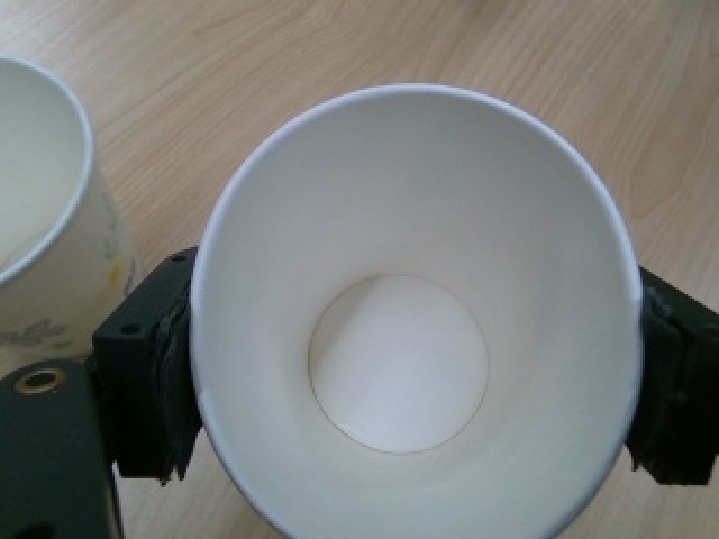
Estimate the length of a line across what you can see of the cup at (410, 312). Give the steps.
Real size ≈ 7.0 cm
Edge pixels: (192, 312), (636, 312)
Apparent size = 636 - 192 = 444 px
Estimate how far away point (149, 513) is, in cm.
15.7
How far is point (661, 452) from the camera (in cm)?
7.3
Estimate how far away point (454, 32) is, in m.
0.26
